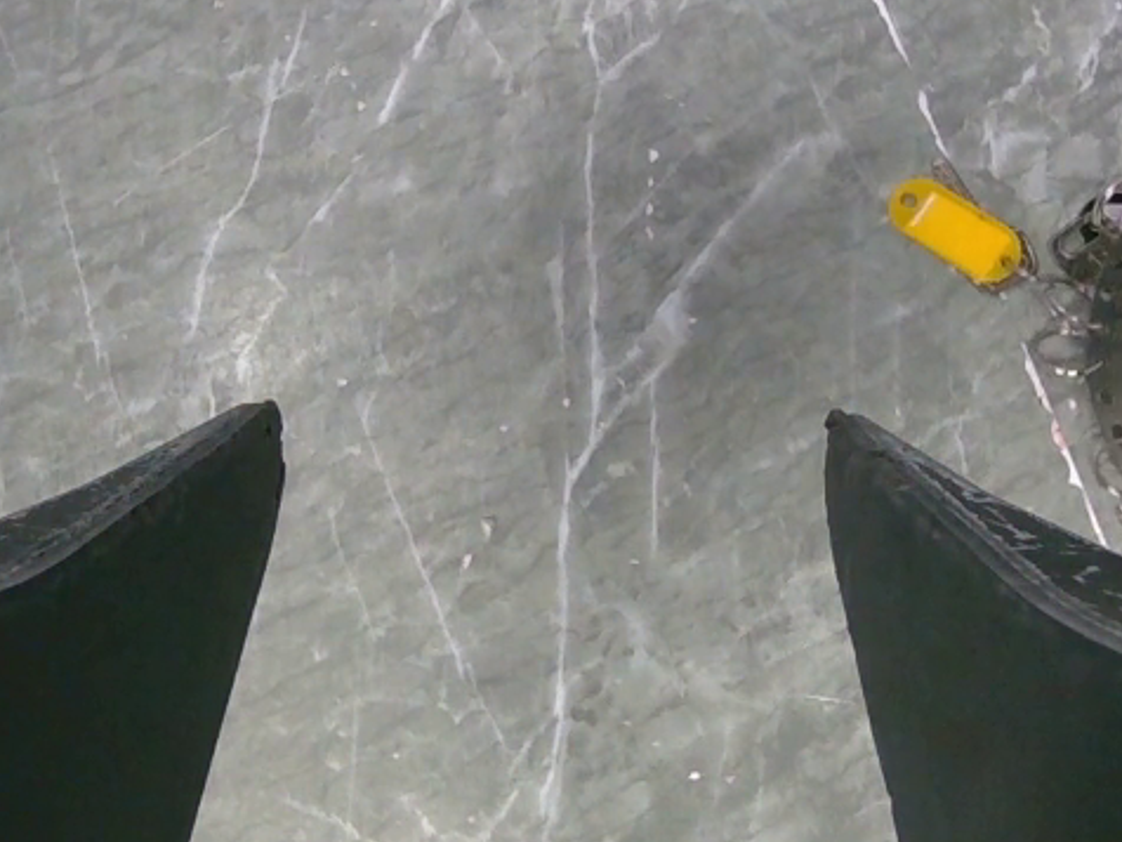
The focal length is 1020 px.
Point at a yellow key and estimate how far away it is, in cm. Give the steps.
Location: (972, 241)
Edges: (896, 191), (1016, 271)
Size in the image = sqrt((1016 - 896)^2 + (271 - 191)^2) = 144 px
Actual size: about 4.9 cm
Depth = focal length * actual size / size in the image = 1020 * 4.9 / 144 = 34.7 cm
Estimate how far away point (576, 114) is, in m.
0.378
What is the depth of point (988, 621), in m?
0.087
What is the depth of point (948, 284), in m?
0.355
